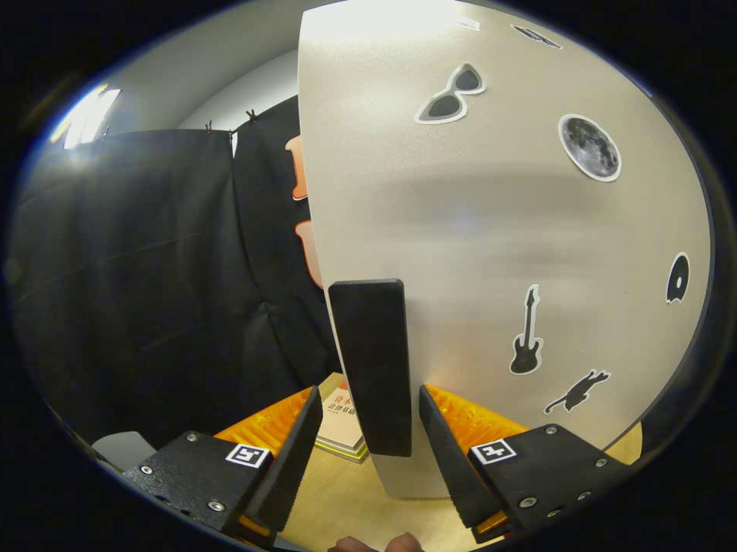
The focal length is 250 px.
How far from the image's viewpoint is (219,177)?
91.8 cm

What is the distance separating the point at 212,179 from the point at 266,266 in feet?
1.768

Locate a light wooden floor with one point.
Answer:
(343,497)

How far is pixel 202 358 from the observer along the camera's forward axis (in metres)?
0.795

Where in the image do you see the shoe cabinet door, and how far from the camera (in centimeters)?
[482, 229], 11.3 centimeters

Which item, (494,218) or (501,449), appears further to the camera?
(494,218)

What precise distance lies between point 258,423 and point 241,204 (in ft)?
3.691

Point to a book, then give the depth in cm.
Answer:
(342, 425), 47.2 cm

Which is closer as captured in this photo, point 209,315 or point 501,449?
point 501,449

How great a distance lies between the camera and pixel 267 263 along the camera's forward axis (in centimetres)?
97.8

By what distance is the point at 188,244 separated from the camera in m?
0.804

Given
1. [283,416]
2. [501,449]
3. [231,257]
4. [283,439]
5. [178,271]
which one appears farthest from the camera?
[231,257]

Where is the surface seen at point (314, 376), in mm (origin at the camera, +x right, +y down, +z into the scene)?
(-244, 520, 1031)

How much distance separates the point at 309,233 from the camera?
861 millimetres

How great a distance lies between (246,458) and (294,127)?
1.099 metres

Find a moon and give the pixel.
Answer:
(589, 146)

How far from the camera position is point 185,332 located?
0.758m

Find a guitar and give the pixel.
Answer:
(521,342)

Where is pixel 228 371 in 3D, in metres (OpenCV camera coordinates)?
(-0.592, 0.456, 0.871)

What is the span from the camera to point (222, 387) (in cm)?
83.6

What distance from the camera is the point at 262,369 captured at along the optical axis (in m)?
0.970

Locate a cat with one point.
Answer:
(578, 392)

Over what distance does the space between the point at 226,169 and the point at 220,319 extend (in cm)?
78.4
